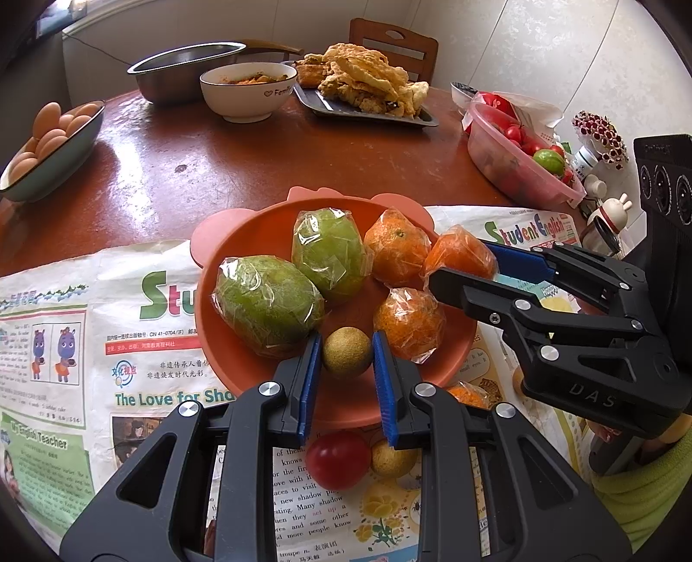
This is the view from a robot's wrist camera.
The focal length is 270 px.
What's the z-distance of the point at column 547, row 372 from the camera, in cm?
6cm.
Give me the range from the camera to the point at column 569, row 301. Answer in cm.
21cm.
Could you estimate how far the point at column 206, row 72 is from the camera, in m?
0.21m.
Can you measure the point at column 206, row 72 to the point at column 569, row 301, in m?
0.48m.
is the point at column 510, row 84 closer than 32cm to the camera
No.
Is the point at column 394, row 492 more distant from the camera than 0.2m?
No.
